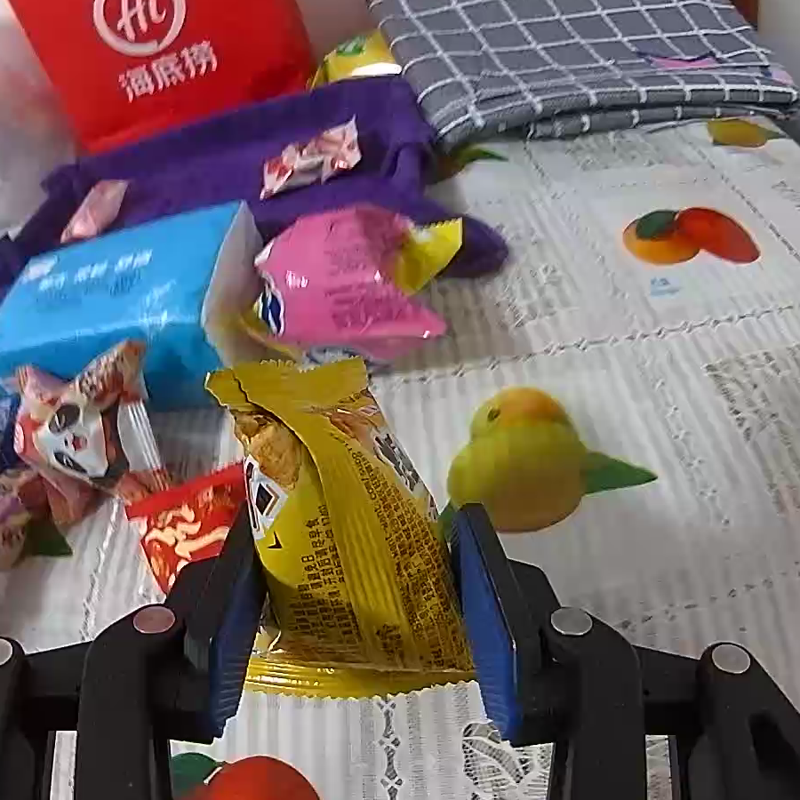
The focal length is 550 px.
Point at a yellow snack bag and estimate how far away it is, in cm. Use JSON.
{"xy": [354, 556], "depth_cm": 9.6}
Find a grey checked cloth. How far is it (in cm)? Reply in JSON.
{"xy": [606, 35], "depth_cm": 36.5}
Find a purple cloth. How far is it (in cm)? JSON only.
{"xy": [206, 164], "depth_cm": 43.2}
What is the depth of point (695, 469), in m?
0.174
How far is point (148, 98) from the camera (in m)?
0.419
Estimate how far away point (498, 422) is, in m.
0.211
